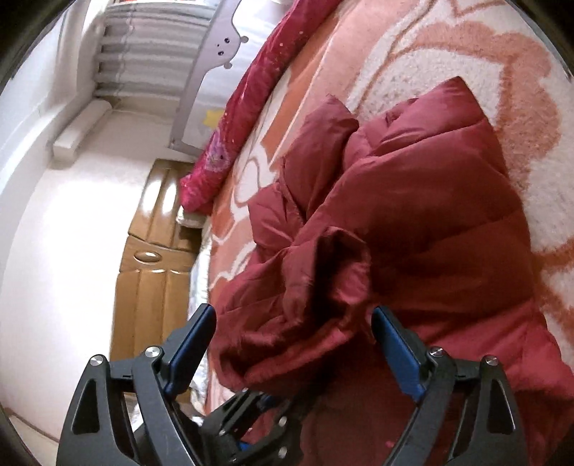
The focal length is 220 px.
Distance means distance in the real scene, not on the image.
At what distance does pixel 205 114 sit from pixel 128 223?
957mm

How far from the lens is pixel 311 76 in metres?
0.396

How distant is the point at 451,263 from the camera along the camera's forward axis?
0.294 ft

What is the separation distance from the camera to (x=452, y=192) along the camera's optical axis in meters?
0.079

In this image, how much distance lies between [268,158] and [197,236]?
3.477 ft

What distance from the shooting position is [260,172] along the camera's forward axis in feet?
1.851

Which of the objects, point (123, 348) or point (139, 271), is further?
point (139, 271)

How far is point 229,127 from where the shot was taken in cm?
84.0

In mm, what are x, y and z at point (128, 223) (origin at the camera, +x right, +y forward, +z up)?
(-1145, 1242, 158)

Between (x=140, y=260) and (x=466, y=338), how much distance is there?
1.516 metres

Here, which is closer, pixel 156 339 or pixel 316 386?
pixel 316 386

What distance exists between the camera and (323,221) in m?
0.159

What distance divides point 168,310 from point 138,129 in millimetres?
1780

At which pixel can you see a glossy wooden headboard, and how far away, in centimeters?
[154, 244], 126.0 centimeters

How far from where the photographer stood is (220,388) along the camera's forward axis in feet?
1.829

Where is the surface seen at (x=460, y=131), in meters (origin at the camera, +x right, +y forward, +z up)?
(0.079, 0.070, 0.054)

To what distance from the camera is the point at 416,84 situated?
0.160 meters
